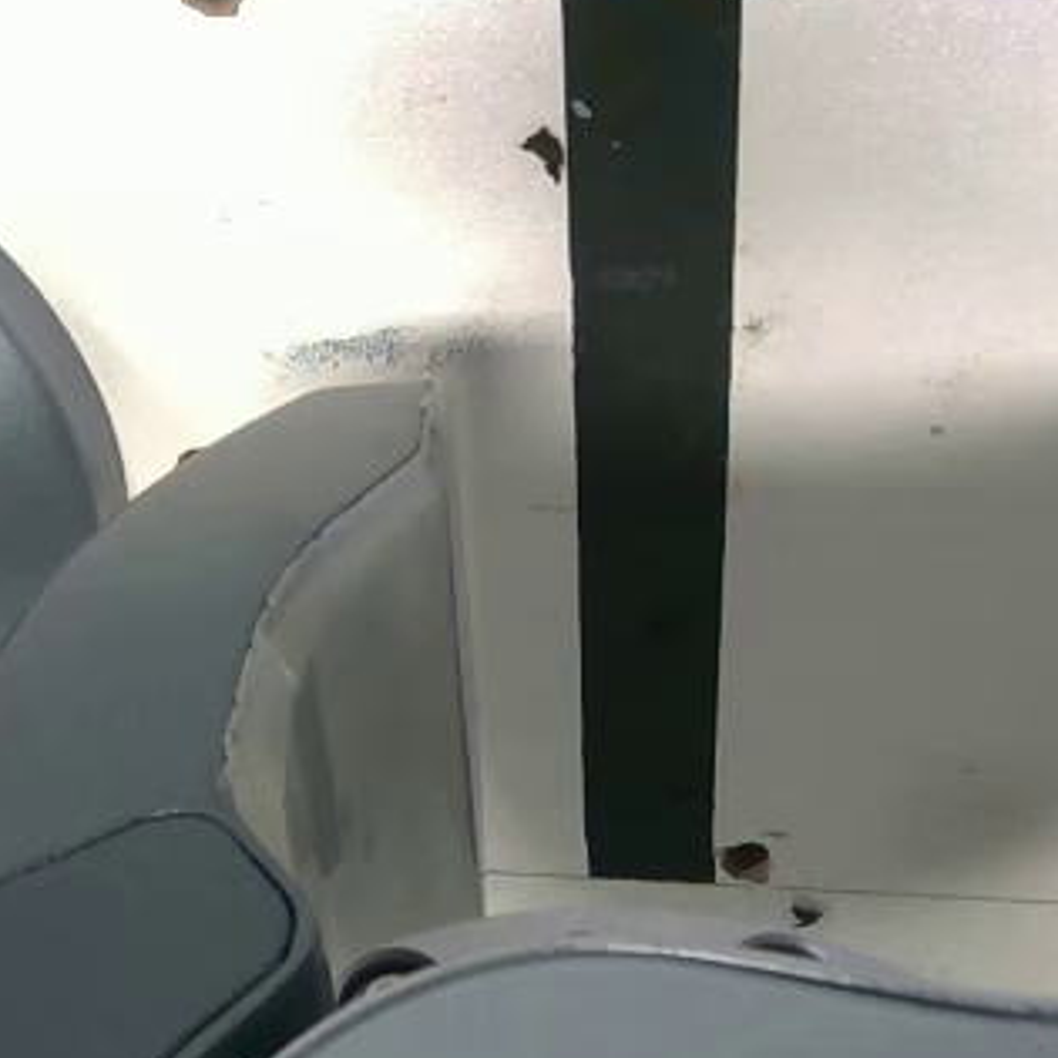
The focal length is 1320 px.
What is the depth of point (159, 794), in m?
0.078
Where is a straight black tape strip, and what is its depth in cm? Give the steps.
Location: (649, 350)
Opposite edges: (571, 358), (728, 363)
Size in pixels = √((728 − 571)² + (363 − 358)²) = 157 px
Real size ≈ 2.0 cm
Distance = focal length × real size / size in pixels = 1320 × 2.0 / 157 = 16.8 cm
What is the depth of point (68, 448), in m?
0.176
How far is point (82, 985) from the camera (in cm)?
6.8
